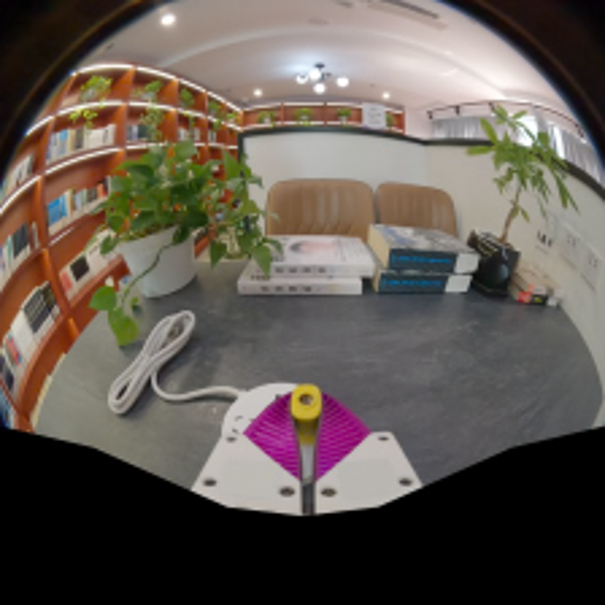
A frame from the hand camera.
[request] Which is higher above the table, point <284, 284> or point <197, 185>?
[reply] Point <197, 185>.
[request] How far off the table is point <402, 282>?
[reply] 2.3cm.
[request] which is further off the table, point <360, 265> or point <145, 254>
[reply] Point <145, 254>.
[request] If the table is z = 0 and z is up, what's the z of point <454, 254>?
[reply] 8.0cm.
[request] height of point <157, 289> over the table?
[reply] 1.7cm.
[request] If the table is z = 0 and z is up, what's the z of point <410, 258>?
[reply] 6.7cm.
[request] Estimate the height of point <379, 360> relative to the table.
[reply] 0.0cm.
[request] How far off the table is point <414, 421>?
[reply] 0.0cm.
